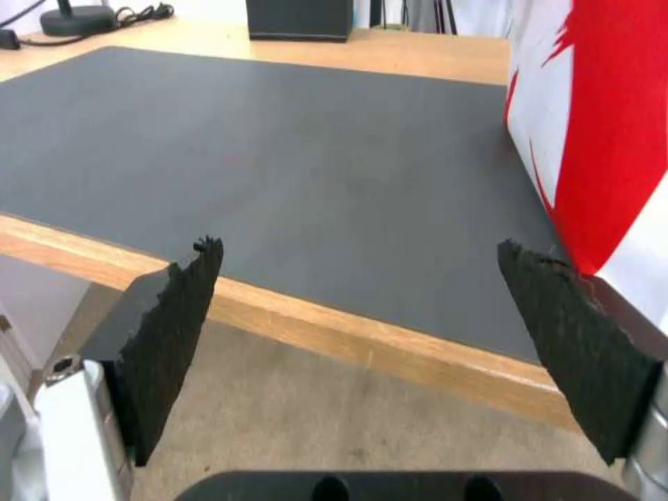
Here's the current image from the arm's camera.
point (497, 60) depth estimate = 581 mm
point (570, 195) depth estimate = 221 mm
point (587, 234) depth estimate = 205 mm
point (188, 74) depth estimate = 511 mm
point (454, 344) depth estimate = 214 mm
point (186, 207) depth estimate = 297 mm
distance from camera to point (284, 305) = 234 mm
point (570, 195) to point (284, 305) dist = 200 mm
